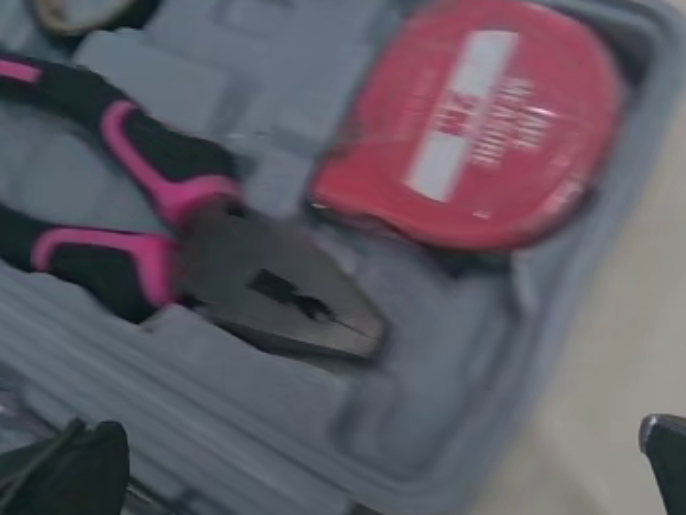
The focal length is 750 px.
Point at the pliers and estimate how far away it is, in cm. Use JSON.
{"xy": [241, 266], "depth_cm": 18.1}
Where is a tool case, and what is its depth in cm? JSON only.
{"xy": [273, 447], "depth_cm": 16.3}
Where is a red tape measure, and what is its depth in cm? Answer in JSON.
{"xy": [484, 113], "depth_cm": 16.6}
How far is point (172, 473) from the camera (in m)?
0.171
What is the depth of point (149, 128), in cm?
20.1
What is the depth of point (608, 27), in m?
0.170
